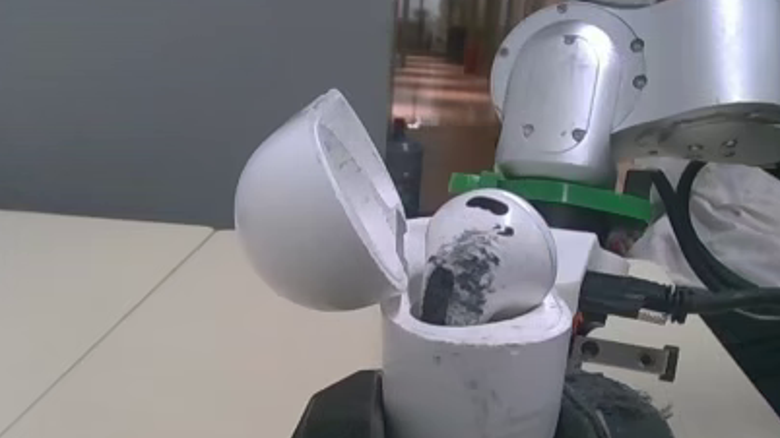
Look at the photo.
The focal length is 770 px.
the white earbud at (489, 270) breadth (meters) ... 0.014
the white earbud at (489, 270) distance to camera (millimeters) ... 78
